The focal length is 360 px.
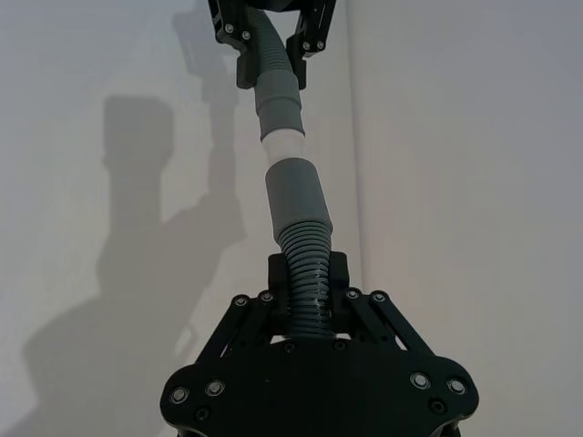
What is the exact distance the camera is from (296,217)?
16.9 cm

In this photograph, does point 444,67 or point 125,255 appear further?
point 444,67

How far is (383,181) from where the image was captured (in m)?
0.532

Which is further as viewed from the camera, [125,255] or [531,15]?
[531,15]

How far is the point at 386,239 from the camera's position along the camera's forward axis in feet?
1.709

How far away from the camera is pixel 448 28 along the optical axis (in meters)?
0.473

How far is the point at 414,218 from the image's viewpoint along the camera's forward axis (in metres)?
0.492

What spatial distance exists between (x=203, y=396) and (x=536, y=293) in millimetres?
389

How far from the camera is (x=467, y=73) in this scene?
17.78 inches

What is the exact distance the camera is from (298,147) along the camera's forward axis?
0.186 meters

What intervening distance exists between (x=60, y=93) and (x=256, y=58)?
0.179 m

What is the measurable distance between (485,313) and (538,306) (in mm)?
55

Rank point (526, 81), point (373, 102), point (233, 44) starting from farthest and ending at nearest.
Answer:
point (373, 102) → point (526, 81) → point (233, 44)

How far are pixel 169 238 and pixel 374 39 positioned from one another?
0.439 metres

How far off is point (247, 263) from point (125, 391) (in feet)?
0.476

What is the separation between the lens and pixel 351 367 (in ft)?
0.361

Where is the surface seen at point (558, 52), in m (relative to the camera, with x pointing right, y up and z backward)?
(0.285, 0.179, -0.381)

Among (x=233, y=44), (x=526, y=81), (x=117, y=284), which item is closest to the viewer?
(x=233, y=44)

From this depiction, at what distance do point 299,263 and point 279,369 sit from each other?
58 mm

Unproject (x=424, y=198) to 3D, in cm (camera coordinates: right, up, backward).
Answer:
(17.7, 2.8, -48.4)

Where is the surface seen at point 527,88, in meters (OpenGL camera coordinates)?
(0.265, 0.147, -0.400)

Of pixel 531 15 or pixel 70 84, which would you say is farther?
pixel 531 15

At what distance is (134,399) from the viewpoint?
0.274 meters
